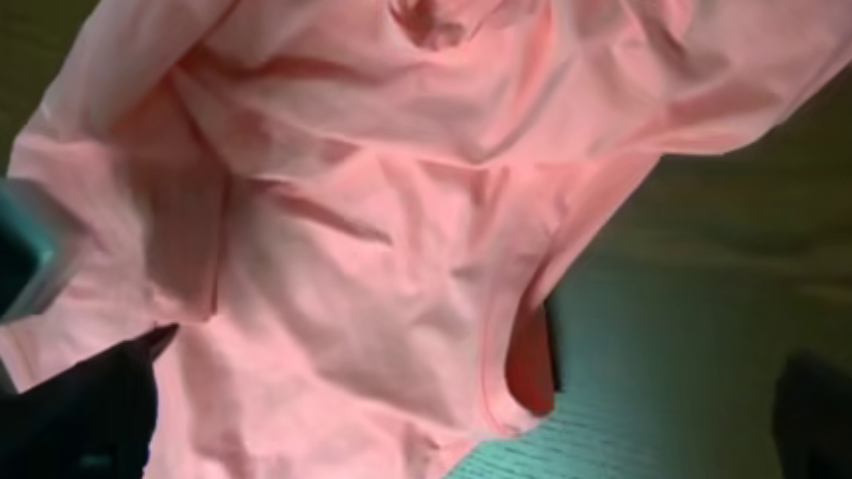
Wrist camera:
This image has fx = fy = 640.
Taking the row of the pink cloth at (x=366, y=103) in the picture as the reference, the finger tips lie below it.
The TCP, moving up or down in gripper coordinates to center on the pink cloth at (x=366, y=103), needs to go 4.6cm down.
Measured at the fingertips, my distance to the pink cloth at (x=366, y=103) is 26.9cm.
